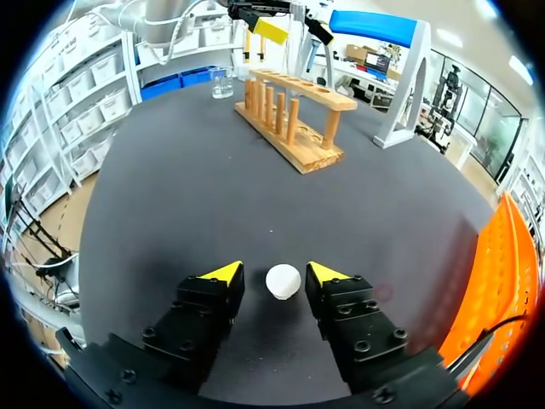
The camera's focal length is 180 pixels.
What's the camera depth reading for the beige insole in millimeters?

This photo doesn't show any beige insole.

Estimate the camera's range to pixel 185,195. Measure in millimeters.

approx. 180 mm

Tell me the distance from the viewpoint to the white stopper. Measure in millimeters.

approx. 101 mm

